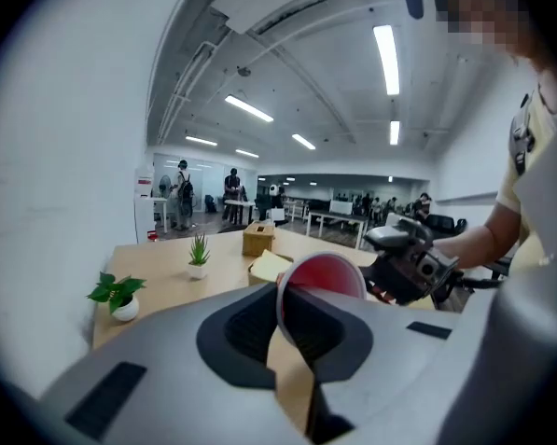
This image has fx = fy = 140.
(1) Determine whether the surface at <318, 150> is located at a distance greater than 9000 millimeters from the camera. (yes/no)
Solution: no
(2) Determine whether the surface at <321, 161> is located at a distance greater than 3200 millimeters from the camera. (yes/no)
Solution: yes
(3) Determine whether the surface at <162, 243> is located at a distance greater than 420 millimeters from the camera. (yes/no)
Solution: yes
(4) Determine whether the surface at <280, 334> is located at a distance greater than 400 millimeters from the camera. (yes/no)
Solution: no
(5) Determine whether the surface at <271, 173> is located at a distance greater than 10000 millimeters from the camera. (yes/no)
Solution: no
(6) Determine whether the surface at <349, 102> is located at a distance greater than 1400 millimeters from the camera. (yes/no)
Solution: yes
